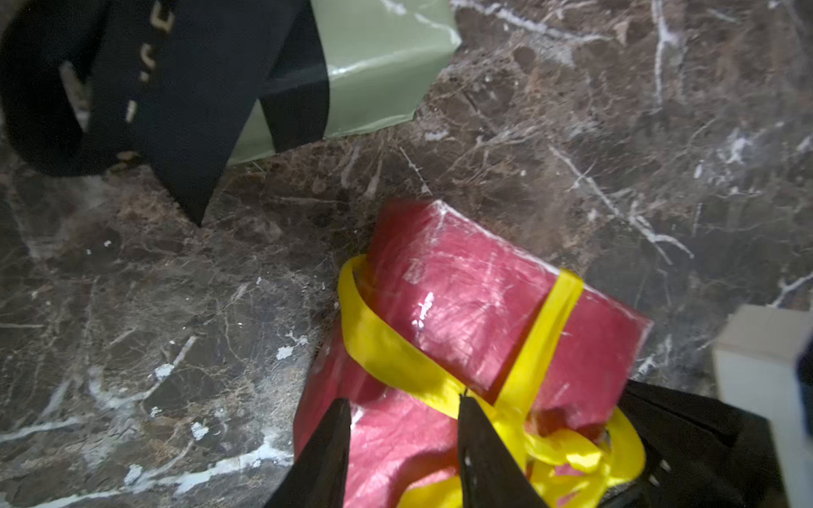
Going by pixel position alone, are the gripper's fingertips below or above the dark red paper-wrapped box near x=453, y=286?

below

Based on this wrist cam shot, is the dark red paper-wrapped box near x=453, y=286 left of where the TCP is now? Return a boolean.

false

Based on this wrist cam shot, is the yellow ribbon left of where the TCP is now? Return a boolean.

false

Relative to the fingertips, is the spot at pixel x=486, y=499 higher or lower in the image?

lower

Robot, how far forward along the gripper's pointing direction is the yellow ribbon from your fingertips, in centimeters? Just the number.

1.3

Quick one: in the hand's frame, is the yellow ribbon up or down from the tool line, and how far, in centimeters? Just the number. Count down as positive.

5.1

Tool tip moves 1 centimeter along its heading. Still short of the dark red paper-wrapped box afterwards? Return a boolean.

true

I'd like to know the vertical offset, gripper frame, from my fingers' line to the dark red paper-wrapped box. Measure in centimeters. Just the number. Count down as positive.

-2.6

